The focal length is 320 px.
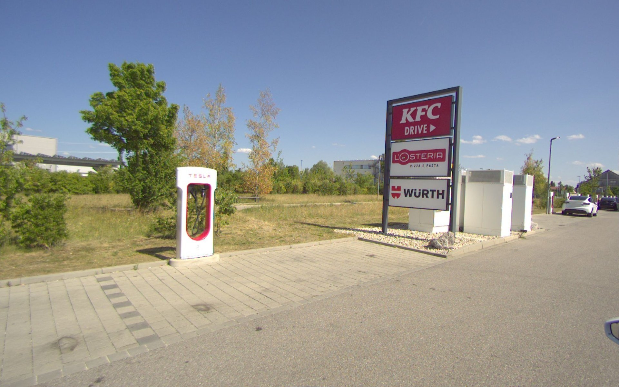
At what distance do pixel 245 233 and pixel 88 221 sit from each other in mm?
4849

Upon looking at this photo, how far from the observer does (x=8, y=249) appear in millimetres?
6147

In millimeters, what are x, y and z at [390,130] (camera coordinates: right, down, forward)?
(2614, -2085, 10492)

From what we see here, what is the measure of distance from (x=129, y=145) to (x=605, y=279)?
1284 centimetres

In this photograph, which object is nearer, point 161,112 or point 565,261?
point 565,261

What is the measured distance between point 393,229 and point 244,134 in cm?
1839

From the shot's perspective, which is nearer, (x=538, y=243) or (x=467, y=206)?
(x=538, y=243)

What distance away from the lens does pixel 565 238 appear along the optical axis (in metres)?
11.2

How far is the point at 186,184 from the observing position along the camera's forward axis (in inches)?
237

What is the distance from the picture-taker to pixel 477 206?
11413 mm

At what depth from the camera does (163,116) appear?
12314 mm

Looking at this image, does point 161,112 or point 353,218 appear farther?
point 353,218

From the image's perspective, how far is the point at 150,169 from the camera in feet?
36.0

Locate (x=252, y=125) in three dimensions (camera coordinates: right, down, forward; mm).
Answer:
(-5135, -5850, 27705)

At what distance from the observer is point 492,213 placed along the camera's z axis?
11.0 m

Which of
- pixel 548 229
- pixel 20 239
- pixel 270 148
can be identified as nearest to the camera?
pixel 20 239

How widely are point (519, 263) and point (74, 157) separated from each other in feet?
155

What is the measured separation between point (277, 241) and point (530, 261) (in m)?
6.20

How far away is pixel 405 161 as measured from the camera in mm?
10083

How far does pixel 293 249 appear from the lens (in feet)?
25.6

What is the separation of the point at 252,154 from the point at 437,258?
21167mm

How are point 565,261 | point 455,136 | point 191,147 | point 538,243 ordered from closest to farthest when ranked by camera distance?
point 565,261, point 455,136, point 538,243, point 191,147

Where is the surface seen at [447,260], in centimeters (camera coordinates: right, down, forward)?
(317, 145, 745)
